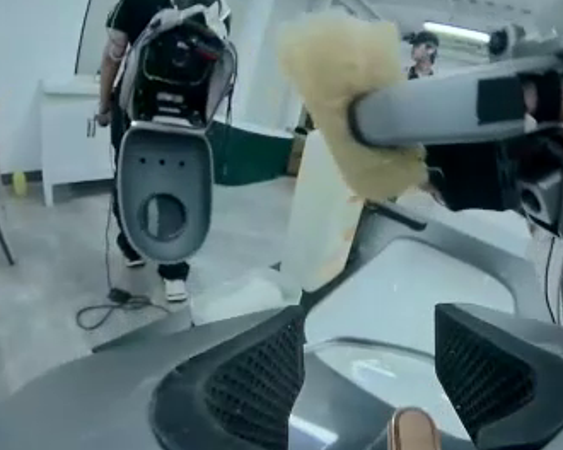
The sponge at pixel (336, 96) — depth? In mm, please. 102
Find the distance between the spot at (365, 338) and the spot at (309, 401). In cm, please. 10.2
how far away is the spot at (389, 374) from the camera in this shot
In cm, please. 26.2
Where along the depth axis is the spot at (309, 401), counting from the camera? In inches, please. 9.3
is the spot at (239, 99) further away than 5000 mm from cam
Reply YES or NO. NO
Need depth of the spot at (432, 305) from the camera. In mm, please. 382
